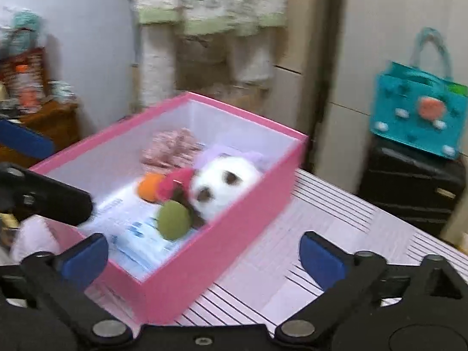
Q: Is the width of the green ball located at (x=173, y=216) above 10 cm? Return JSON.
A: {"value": false}
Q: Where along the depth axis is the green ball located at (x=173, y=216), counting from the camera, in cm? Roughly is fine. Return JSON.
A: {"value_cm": 35}
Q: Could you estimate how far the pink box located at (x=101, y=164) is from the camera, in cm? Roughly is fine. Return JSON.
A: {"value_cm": 41}
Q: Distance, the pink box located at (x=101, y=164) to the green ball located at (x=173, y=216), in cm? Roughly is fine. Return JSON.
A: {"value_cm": 13}
